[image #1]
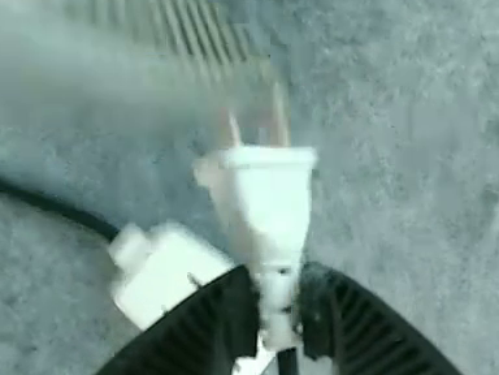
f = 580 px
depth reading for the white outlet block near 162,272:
6.9 inches.
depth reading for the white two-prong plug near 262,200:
4.9 inches.
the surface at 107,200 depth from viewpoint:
7.6 inches.
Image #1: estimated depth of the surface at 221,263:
7.0 inches.
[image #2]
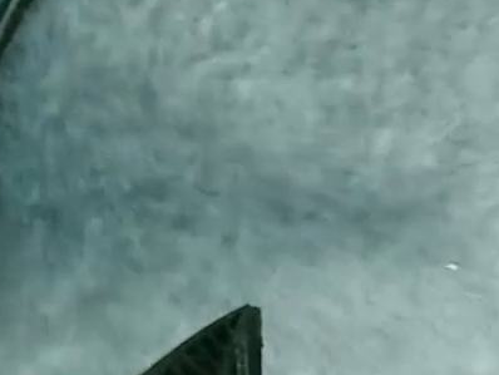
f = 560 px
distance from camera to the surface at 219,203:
5.8 inches.
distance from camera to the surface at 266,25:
5.5 inches.
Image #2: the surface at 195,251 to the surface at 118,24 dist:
2.3 inches.
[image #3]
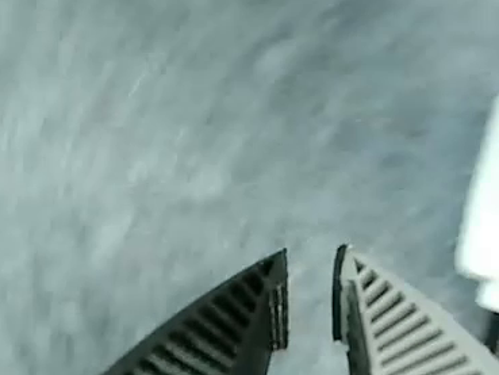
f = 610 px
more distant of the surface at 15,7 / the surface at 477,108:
The surface at 15,7.
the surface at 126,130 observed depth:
7.9 inches.
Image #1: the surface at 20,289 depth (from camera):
7.6 inches.
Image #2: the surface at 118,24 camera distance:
5.6 inches.
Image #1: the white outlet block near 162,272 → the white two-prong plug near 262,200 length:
2.4 inches.
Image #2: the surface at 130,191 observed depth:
5.8 inches.
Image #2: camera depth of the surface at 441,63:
5.4 inches.
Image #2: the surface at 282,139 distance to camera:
5.6 inches.
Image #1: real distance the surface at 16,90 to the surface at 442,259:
5.8 inches.
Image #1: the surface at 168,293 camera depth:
6.9 inches.
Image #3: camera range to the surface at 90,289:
8.3 inches.
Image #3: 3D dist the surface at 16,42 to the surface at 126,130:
1.9 inches.
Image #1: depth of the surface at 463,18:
7.6 inches.
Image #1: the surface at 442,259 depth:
7.6 inches.
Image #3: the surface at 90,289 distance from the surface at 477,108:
5.4 inches.
